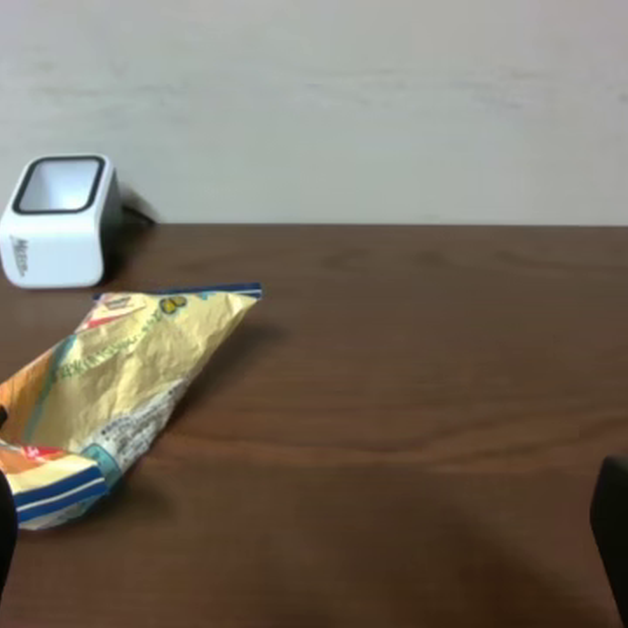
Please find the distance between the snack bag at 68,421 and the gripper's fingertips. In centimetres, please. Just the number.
26

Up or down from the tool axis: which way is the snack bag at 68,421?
down

